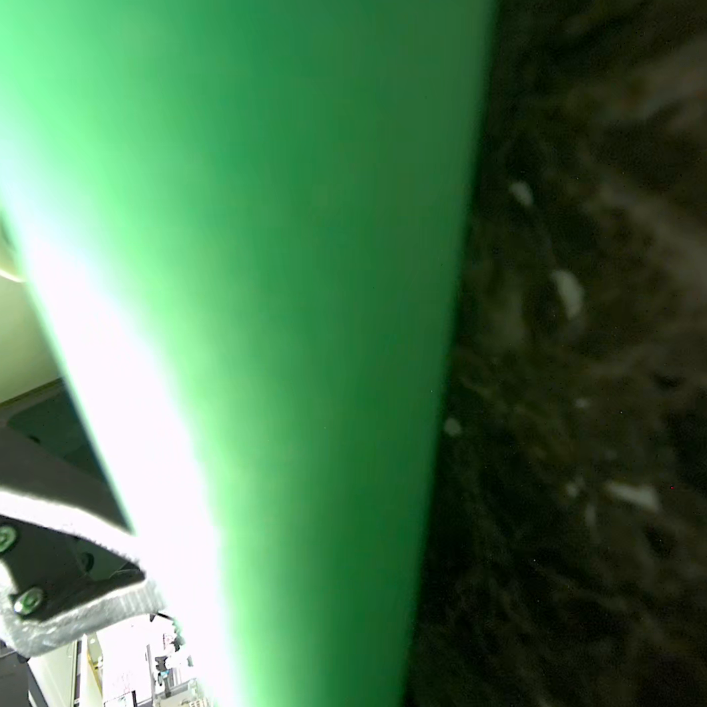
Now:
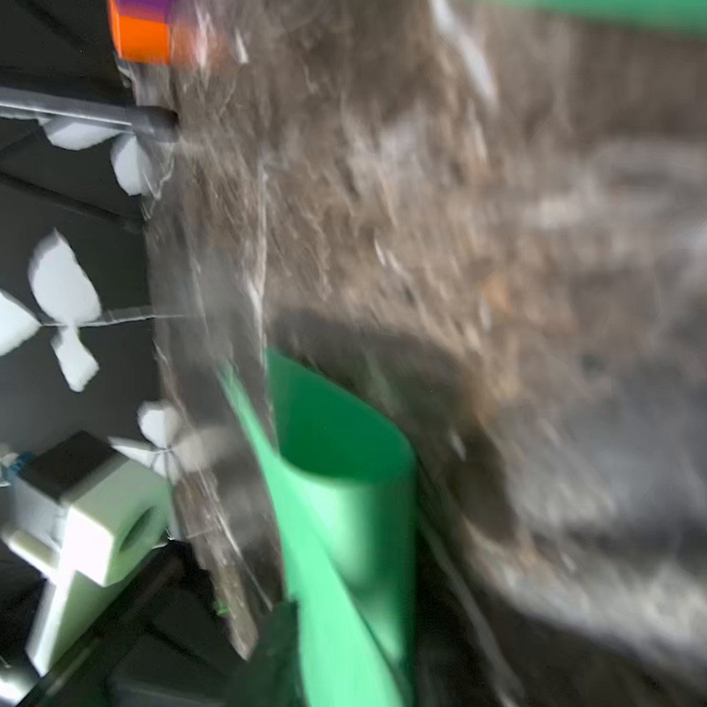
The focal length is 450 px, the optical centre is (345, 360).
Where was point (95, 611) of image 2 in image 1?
[45, 379]
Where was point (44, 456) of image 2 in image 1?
out of view
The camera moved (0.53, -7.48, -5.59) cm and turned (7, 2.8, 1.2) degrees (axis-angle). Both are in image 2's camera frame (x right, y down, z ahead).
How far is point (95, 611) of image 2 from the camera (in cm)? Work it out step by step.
In image 1: (45, 379)
Lens distortion: small, but non-square pixels can throw off triangulation
Estimated depth ≈ 19.0 cm
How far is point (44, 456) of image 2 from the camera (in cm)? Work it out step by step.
In image 1: out of view, so can't triangulate
Estimated depth ≈ 16.8 cm
